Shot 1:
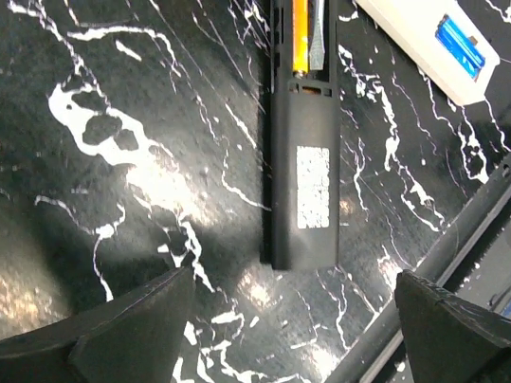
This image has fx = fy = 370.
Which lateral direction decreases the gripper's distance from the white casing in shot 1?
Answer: Right
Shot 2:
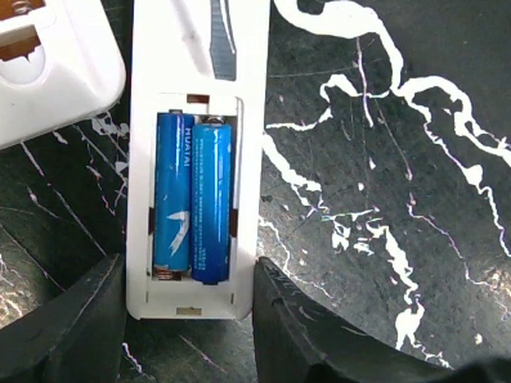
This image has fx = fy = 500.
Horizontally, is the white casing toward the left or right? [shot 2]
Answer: Left
